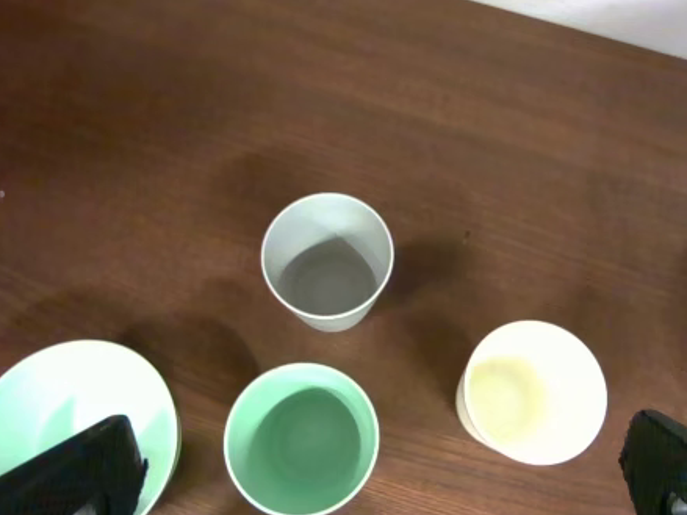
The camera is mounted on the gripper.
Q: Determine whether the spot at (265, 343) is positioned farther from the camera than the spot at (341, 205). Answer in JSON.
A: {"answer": true}
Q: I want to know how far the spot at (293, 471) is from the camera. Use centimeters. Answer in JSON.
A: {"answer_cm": 32.8}
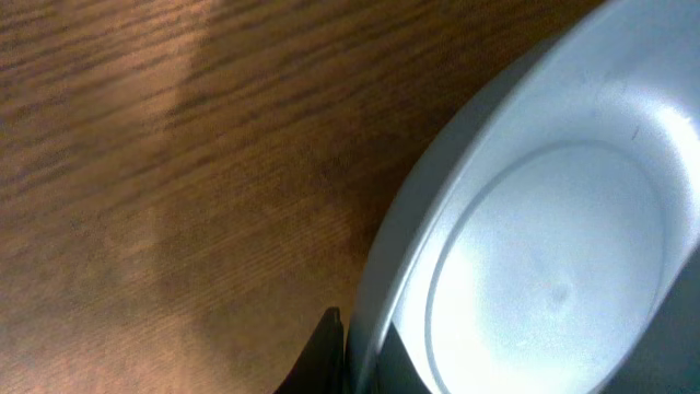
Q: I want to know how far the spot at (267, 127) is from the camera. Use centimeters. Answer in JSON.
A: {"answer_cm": 9.5}
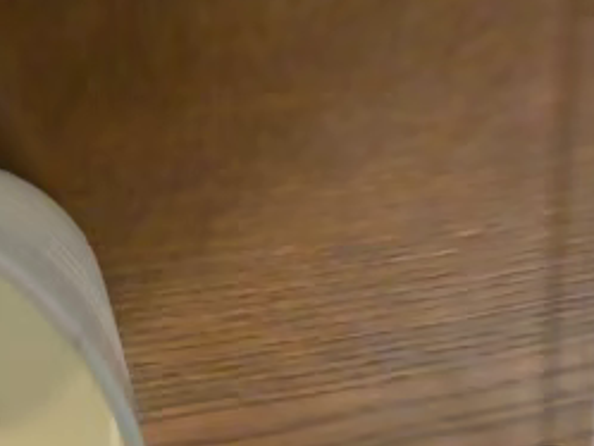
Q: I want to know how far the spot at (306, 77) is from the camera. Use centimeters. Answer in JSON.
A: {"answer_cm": 15.5}
